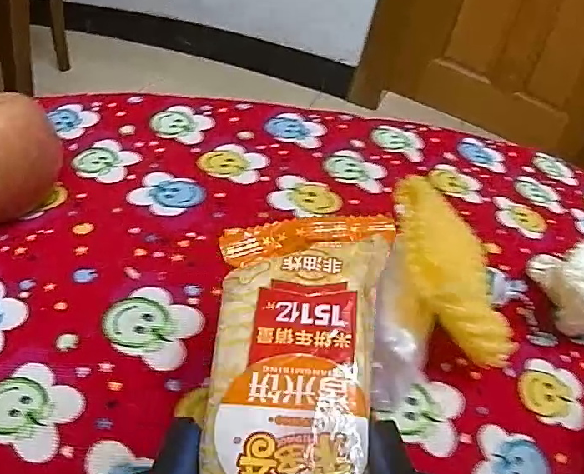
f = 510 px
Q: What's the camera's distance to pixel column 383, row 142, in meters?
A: 0.339
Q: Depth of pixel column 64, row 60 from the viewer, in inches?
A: 60.6
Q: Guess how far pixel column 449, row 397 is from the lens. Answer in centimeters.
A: 19.3
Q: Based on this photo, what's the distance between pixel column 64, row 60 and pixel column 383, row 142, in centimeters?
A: 155.2
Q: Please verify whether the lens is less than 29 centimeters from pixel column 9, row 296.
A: yes
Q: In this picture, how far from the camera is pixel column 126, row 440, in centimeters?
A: 15.6
